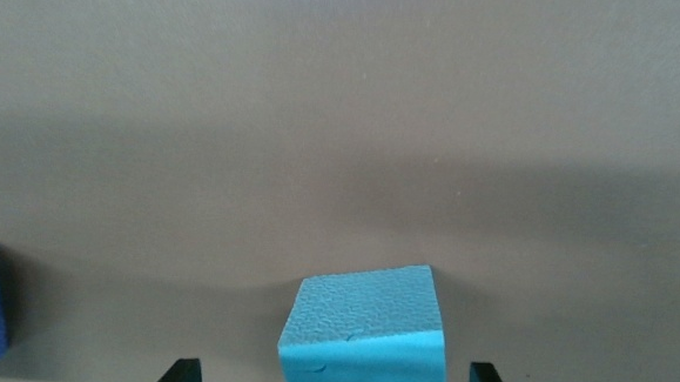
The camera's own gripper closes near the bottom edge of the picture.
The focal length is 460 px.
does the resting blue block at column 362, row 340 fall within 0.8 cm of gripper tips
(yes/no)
no
